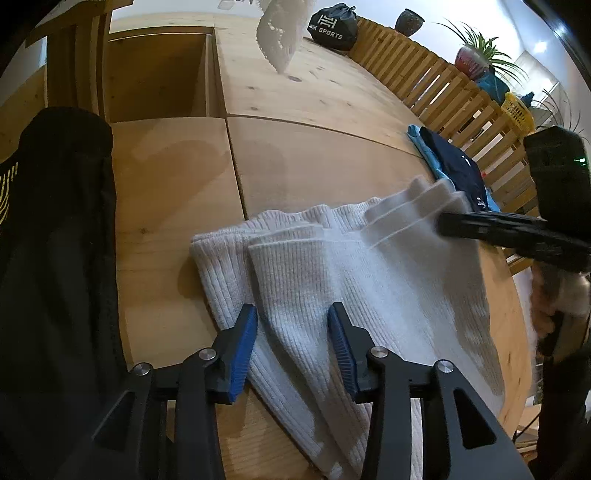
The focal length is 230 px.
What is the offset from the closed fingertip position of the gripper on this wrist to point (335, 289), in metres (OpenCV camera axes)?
(0.026, -0.010, 0.004)

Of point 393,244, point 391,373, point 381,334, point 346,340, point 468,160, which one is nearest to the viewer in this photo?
point 391,373

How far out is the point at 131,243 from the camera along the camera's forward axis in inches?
4.88

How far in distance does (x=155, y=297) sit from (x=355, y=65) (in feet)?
3.115

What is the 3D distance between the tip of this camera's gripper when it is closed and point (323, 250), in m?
0.039

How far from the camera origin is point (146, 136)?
0.537 ft

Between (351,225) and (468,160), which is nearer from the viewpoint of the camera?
(351,225)

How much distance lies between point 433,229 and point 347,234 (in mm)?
83

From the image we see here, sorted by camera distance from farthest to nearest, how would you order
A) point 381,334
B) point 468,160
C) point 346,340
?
point 468,160
point 381,334
point 346,340

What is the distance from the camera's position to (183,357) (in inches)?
4.29

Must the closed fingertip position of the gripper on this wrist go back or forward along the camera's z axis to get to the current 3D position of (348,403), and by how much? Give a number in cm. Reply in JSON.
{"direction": "back", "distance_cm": 3.0}

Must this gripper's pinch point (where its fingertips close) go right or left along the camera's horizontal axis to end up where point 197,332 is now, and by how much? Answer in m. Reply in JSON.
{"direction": "left", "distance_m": 0.055}

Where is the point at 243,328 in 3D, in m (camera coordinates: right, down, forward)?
(-0.022, 0.036, 0.098)

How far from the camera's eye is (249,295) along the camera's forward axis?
12.9 cm

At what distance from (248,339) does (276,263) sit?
0.047 m

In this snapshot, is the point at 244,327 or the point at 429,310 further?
the point at 429,310

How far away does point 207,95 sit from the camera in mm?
259

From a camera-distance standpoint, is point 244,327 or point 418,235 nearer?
point 244,327

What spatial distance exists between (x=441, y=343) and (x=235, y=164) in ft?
0.794

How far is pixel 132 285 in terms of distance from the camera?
0.113m

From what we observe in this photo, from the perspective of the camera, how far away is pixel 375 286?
155 mm

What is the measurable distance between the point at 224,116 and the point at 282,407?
274 mm

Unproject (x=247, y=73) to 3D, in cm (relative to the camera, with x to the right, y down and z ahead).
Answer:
(-7.4, -28.6, 28.5)

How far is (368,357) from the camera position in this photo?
7.6 cm

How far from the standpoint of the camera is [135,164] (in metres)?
0.148

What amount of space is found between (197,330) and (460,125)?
0.799 metres

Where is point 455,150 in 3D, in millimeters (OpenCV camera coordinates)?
(356, -215, 368)
